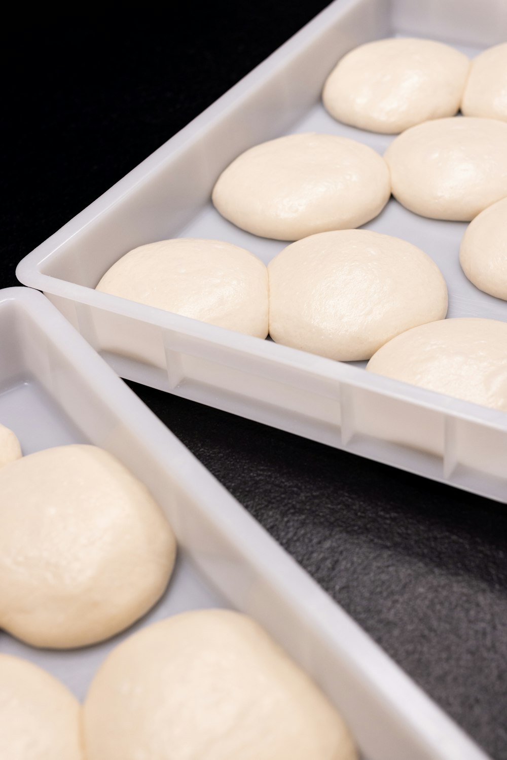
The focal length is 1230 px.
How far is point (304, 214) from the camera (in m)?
0.876
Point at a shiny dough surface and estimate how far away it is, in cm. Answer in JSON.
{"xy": [351, 292], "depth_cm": 80.1}
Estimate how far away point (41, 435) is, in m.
0.776
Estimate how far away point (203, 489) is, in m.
0.649
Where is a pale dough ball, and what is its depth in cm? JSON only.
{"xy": [302, 186], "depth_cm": 88.2}
